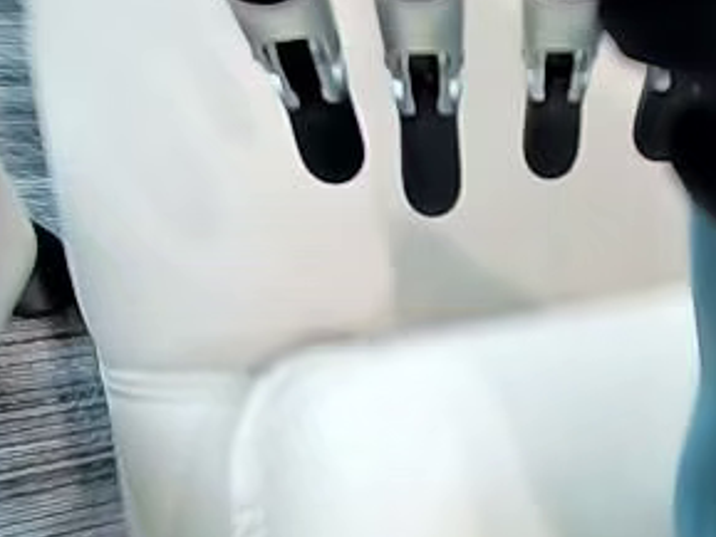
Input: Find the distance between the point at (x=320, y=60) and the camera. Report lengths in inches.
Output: approx. 6.3 inches
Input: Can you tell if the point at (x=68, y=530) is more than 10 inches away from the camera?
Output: yes
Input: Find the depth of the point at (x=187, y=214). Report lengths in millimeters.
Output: approx. 275 millimeters
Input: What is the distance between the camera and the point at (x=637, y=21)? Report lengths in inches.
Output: approx. 2.2 inches
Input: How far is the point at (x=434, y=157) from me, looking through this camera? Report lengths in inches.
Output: approx. 7.2 inches
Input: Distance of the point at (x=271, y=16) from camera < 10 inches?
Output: yes
